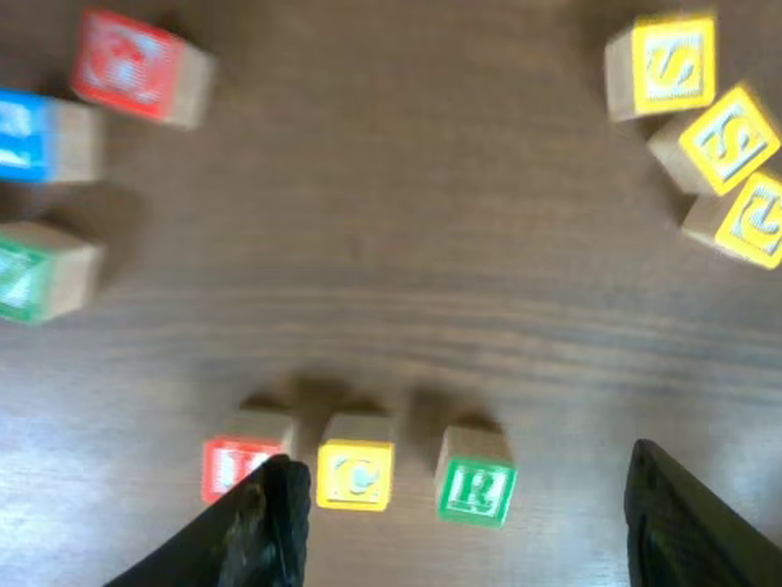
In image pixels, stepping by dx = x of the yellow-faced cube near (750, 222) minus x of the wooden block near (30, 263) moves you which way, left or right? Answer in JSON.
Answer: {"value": "right"}
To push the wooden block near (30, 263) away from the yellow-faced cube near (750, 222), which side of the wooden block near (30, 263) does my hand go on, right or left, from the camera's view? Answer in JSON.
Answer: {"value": "right"}
